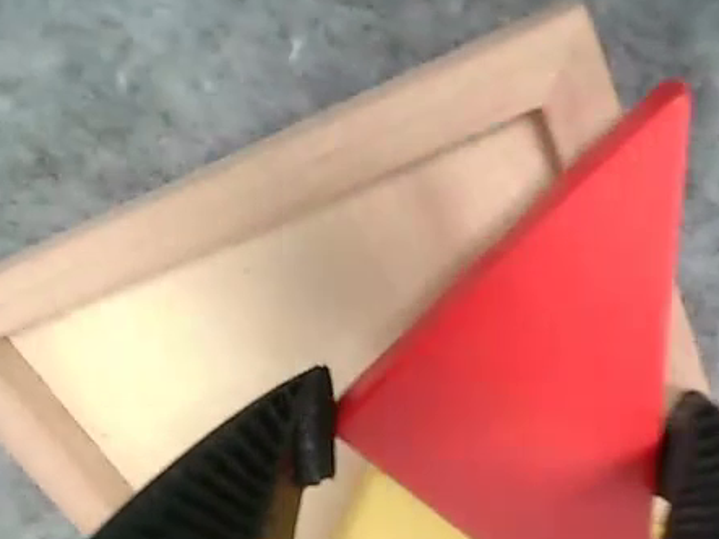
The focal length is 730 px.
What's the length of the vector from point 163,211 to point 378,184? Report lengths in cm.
3.5 centimeters
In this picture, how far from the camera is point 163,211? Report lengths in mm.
118 millimeters
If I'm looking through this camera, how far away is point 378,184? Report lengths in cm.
12.1 centimeters
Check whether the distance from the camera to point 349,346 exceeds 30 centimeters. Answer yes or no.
no
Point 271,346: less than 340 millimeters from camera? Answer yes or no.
yes
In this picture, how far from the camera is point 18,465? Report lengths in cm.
15.9 centimeters
